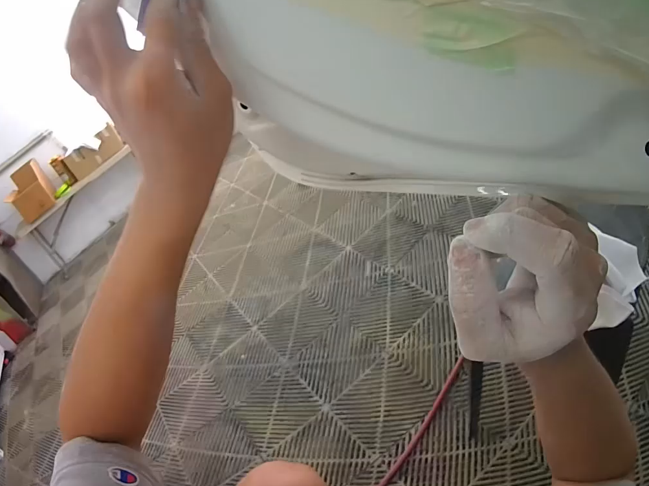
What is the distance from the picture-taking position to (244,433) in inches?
37.46

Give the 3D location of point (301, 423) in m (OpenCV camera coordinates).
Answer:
(-0.039, 0.453, 0.924)

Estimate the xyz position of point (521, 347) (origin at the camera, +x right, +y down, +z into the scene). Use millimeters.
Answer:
(100, 53, 176)

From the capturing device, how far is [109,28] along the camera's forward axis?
0.166 meters

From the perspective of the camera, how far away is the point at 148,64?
0.573 ft

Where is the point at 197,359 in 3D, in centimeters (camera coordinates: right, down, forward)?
(-40.0, 39.1, 121.1)

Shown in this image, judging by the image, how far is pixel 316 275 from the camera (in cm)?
131.5

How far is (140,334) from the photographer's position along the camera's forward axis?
0.248 meters

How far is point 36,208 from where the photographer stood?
79.01 inches

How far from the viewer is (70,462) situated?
21.4cm

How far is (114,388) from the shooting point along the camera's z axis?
0.815ft

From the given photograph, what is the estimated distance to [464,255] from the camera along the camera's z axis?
166 millimetres
